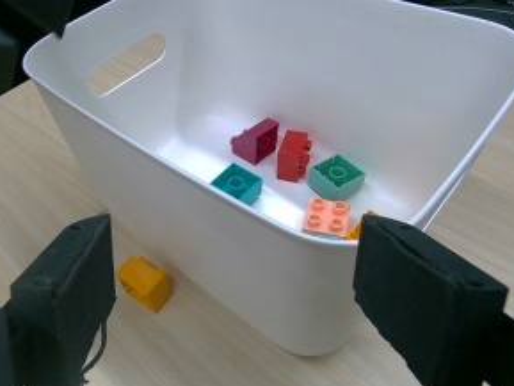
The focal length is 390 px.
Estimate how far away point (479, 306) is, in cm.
6.0
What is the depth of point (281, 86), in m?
0.335
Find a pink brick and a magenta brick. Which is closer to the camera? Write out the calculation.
Pink brick: pixel (326, 216), depth ≈ 29.2 cm
Magenta brick: pixel (257, 139), depth ≈ 33.7 cm
Compare the depths: 29.2 < 33.7
Closer: pink brick
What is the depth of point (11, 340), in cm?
6.9
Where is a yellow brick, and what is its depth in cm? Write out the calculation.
Position in the image: (143, 283)
Opposite edges: (125, 261), (166, 302)
Span in pixels = √((166 - 125)² + (302 - 261)²) = 58 px
Actual span ≈ 4.2 cm
Distance from the camera = focal length · actual span / span in pixels = 390 · 4.2 / 58 = 28.2 cm
